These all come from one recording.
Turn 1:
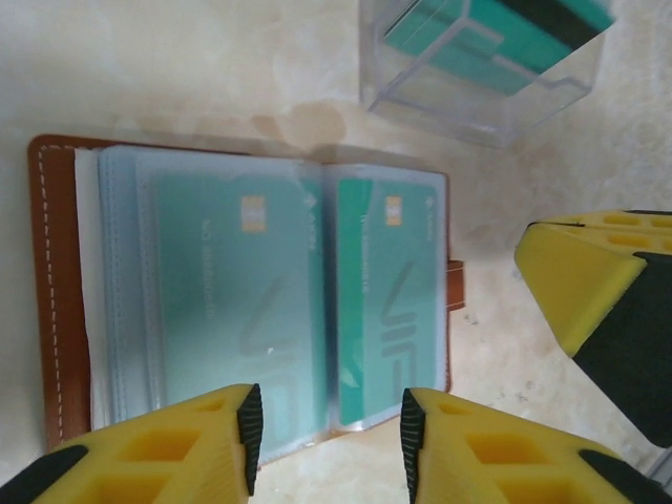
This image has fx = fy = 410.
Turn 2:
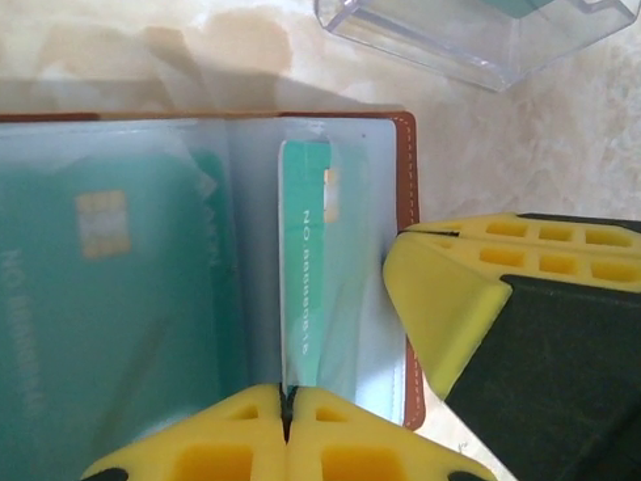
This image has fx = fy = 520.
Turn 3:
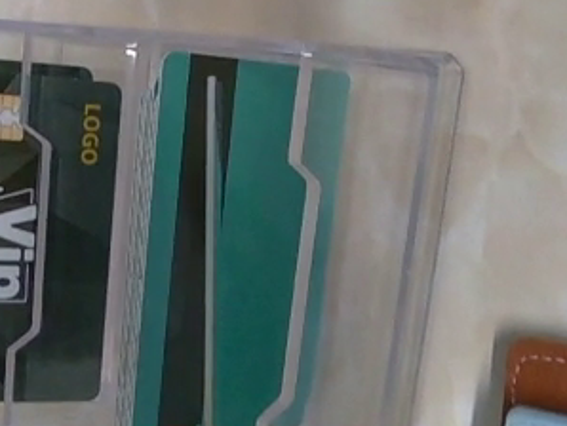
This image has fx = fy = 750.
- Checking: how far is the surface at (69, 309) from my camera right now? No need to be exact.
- 0.19 m.
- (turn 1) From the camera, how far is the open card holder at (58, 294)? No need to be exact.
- 0.10 m.
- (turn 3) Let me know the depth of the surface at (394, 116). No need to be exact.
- 0.19 m.
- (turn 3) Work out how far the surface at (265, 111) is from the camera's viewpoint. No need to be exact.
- 0.16 m.
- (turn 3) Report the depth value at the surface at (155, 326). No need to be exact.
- 0.16 m.
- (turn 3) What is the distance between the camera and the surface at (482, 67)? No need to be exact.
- 0.18 m.
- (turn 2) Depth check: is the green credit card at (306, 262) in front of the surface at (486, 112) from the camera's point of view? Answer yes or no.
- Yes.
